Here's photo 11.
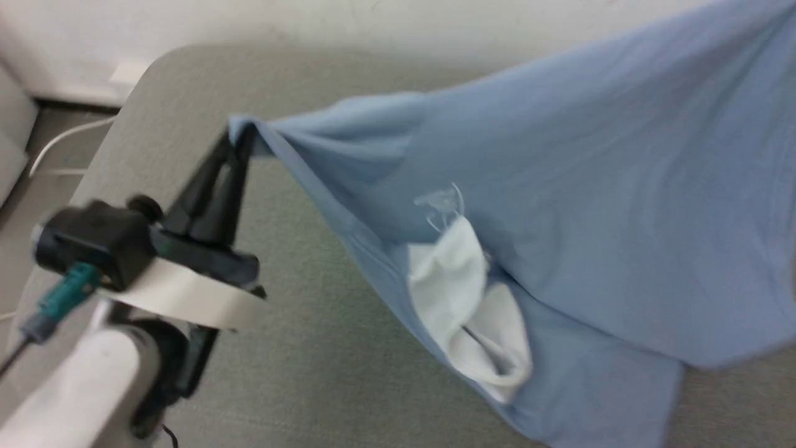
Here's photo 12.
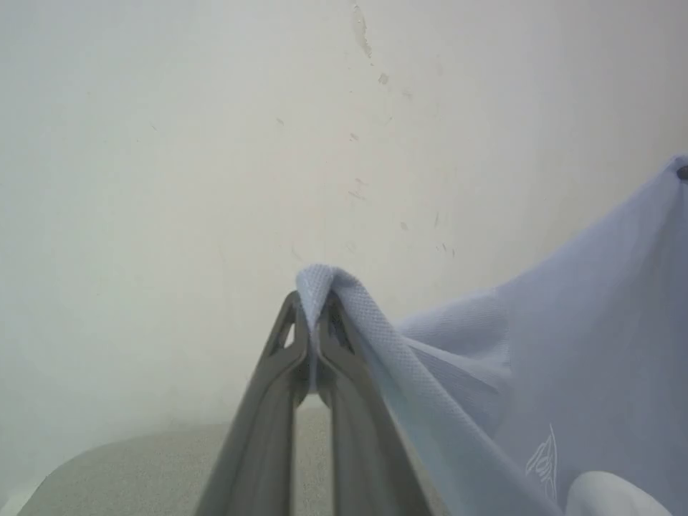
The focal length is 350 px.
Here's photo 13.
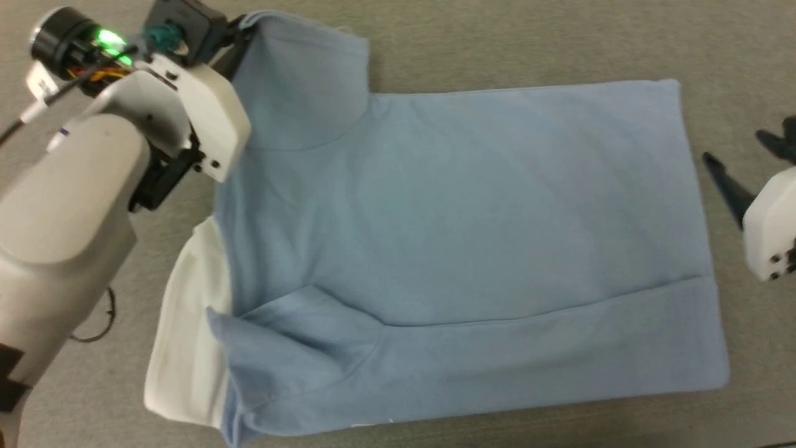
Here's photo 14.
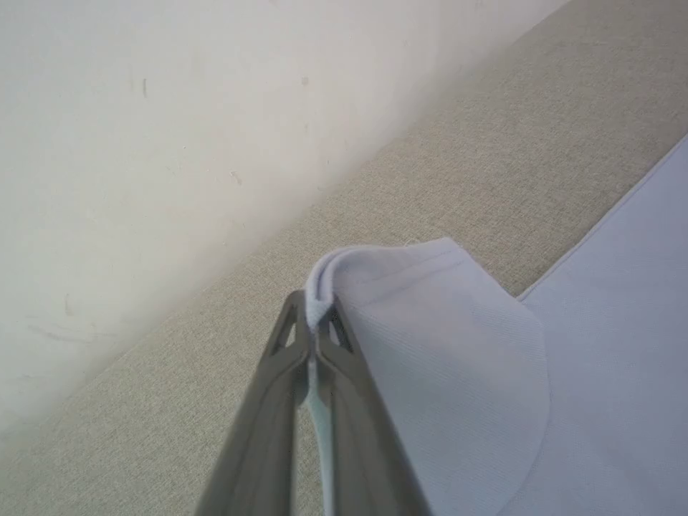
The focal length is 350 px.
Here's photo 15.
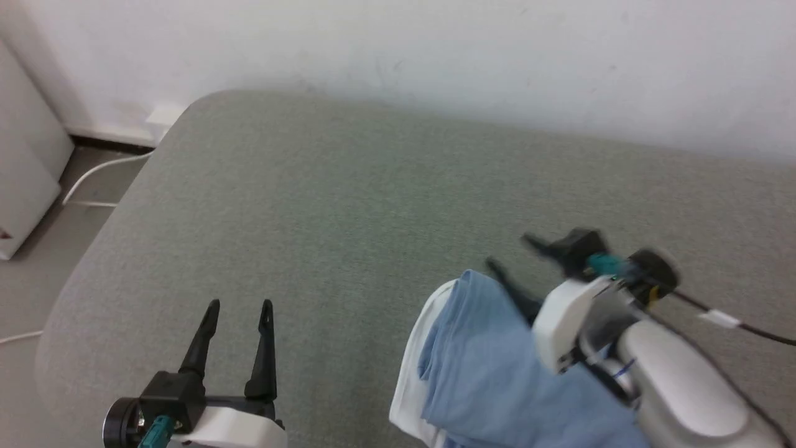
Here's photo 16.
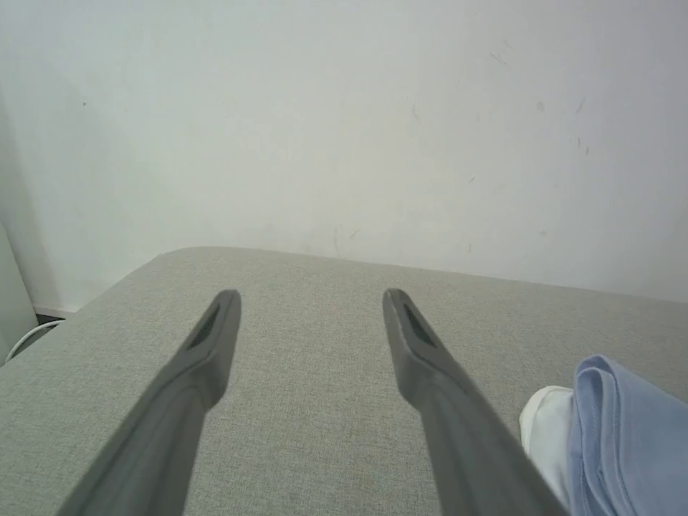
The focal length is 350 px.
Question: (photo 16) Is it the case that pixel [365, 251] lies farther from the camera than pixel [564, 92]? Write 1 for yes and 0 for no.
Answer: 1

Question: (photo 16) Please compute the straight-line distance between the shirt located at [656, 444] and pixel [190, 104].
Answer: 749 mm

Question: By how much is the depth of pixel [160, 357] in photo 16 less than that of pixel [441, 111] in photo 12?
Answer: 244 mm

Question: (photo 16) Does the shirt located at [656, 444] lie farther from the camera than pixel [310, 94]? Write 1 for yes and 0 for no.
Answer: 0

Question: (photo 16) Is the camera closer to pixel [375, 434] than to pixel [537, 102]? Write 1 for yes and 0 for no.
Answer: 1

